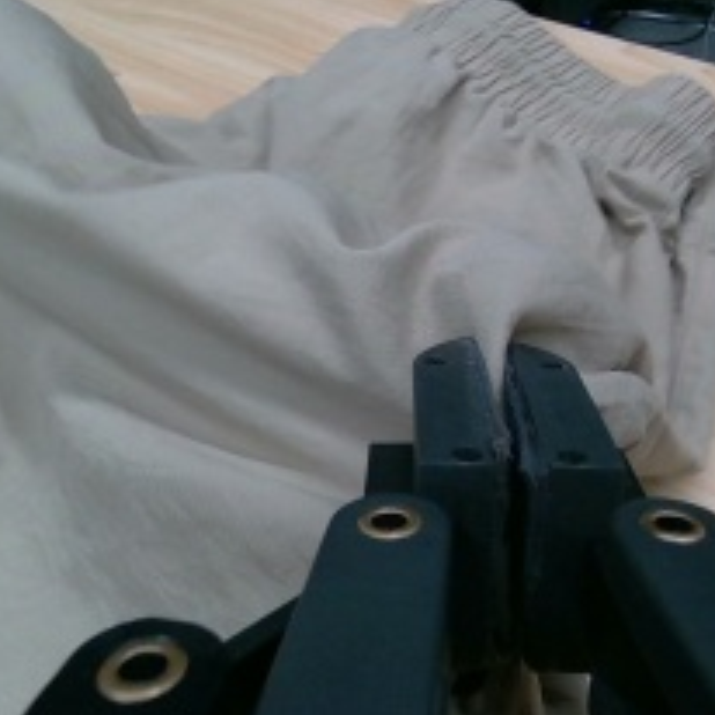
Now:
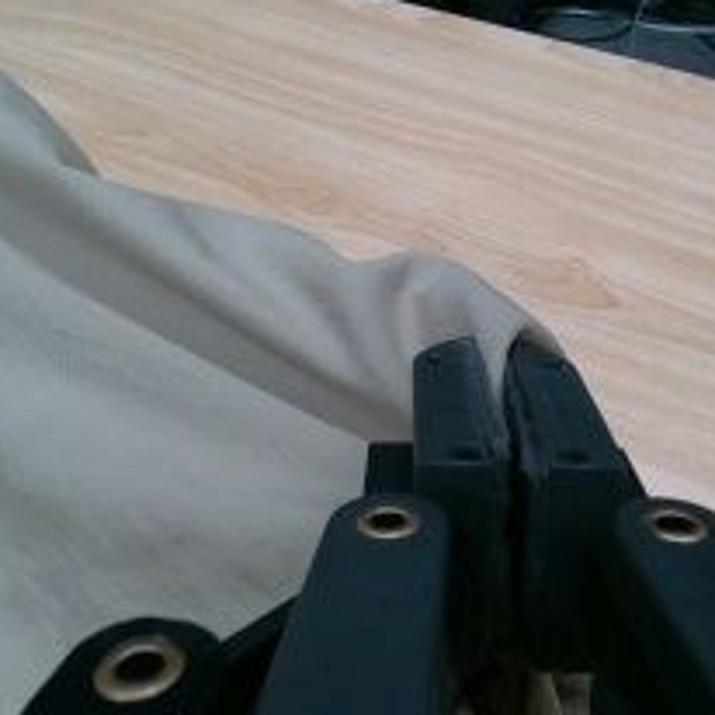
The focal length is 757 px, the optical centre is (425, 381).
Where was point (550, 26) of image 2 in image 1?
[622, 28]
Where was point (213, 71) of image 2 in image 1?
[308, 65]
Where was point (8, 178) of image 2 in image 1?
[161, 151]
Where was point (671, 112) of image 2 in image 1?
out of view
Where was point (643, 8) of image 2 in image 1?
out of view
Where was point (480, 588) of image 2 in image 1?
on the gripper
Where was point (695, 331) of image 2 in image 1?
out of view
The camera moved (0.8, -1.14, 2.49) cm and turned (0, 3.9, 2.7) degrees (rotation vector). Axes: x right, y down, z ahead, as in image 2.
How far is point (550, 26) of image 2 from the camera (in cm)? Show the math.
In image 1: (622, 28)
Lens distortion: small
With the camera's turn undone = (622, 28) rotated by (0, -3.9, -2.7) degrees = (551, 26)
Disparity in x = 551 - 550 = 1 px, too small to triangulate
Depth ~ 178.4 cm
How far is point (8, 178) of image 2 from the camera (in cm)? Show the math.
In image 1: (161, 151)
Lens distortion: small
With the camera's turn undone = (161, 151) rotated by (0, -3.9, -2.7) degrees = (91, 159)
Disparity in x = 91 - 8 = 83 px
Pixels from centre = 91 - 425 = -334 px
Depth = (focal length * move right - pixels from centre * move ahead) / disparity = (757 * 0.8 - (-334) * 2.49) / 83 = (605.6 - (-831.66)) / 83 = 1437.26 / 83 = 17.3 cm
